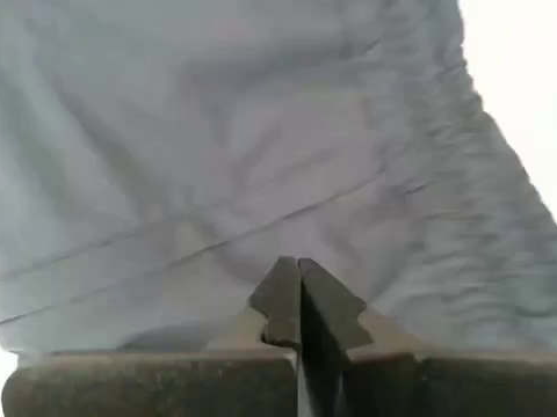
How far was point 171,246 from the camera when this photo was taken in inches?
6.72

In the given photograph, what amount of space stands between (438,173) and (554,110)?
0.253ft

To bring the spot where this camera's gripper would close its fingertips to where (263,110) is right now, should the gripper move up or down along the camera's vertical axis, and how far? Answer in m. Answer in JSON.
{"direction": "up", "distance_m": 0.066}

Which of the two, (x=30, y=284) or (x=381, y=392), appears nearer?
(x=381, y=392)

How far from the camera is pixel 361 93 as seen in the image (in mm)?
184

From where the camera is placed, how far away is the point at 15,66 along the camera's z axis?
6.57 inches

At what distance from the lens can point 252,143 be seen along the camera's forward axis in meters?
0.178

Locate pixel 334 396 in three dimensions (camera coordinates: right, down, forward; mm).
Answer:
(10, 33, 66)

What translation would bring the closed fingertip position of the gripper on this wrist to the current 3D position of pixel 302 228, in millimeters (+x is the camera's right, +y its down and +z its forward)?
(7, -10, 66)

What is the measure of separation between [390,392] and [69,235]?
163 millimetres

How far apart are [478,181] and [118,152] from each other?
6.58 inches

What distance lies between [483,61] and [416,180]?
0.077m

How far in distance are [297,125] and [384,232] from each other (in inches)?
2.56

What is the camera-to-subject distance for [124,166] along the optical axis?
171mm

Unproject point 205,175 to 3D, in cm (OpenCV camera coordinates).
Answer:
(-3.4, -1.5, 17.4)

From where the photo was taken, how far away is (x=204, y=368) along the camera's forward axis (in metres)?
0.034

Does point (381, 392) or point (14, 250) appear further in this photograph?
point (14, 250)

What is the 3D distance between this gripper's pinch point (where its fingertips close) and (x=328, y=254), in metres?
0.069

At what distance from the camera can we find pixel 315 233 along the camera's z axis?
0.176 metres

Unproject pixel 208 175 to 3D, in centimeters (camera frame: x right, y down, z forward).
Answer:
(-3.3, -1.5, 17.5)

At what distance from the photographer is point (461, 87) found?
0.181 metres

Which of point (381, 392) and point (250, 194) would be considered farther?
point (250, 194)

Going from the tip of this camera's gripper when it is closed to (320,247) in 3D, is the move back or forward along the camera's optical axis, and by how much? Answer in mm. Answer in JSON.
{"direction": "forward", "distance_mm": 66}

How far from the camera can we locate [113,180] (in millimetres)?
169

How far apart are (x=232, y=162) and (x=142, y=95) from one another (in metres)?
0.052
